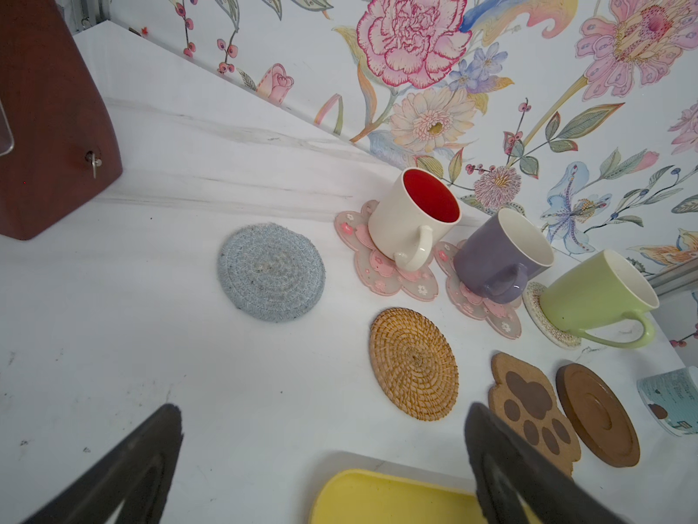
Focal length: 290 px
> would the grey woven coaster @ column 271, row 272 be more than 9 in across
No
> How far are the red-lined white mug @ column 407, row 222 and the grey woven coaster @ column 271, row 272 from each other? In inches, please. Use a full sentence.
As the crow flies, the red-lined white mug @ column 407, row 222 to the grey woven coaster @ column 271, row 272 is 6.2 in.
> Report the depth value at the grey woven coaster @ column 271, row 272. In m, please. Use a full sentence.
The grey woven coaster @ column 271, row 272 is at a depth of 0.287 m.
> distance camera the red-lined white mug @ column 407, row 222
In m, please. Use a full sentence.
The distance between the lens and the red-lined white mug @ column 407, row 222 is 0.328 m.
